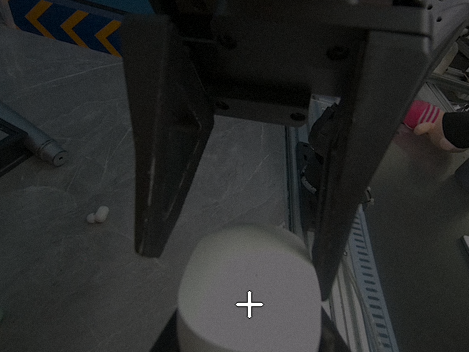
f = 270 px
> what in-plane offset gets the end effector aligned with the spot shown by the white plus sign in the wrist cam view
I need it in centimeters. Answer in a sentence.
Relative to where the gripper currently aims, the spot shown by the white plus sign lies 0.1 centimetres right and 2.7 centimetres up.
